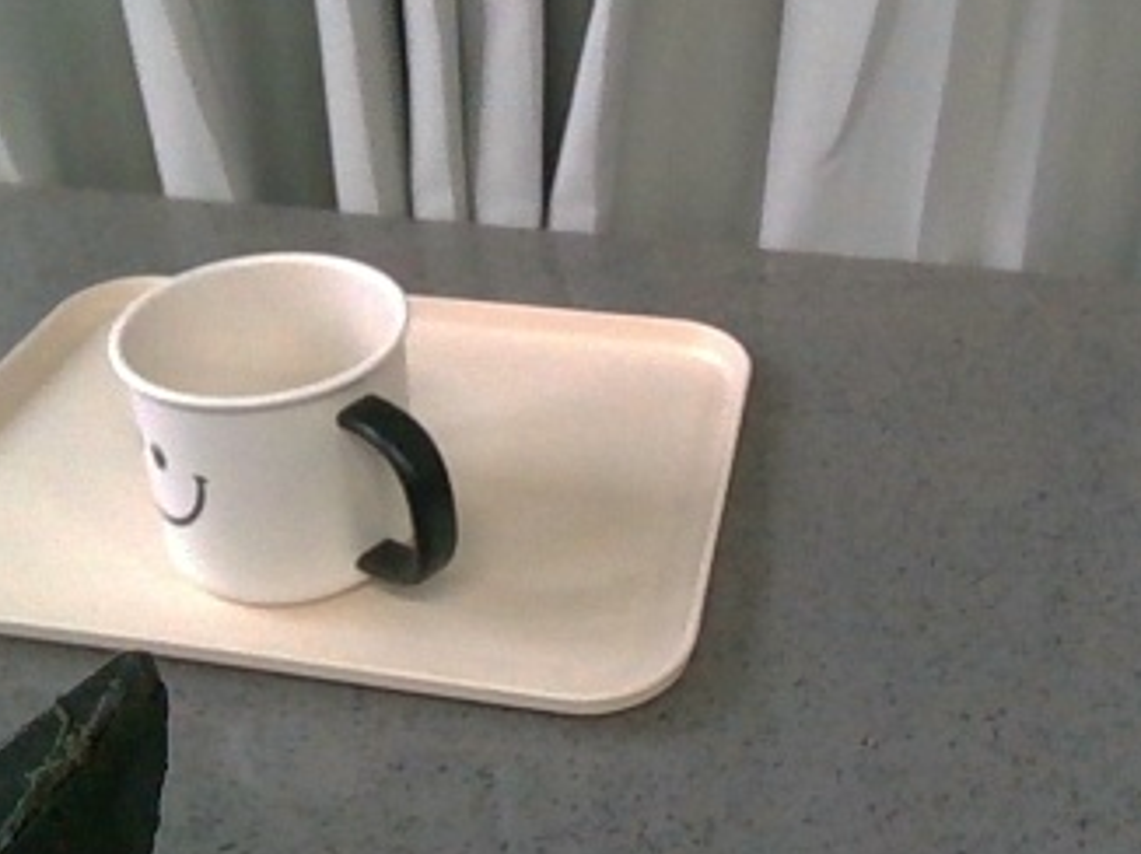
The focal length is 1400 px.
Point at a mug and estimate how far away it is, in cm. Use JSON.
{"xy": [299, 484], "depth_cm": 42.9}
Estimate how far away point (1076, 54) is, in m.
0.61
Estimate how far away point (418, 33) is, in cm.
65.8
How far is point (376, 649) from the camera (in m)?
0.45
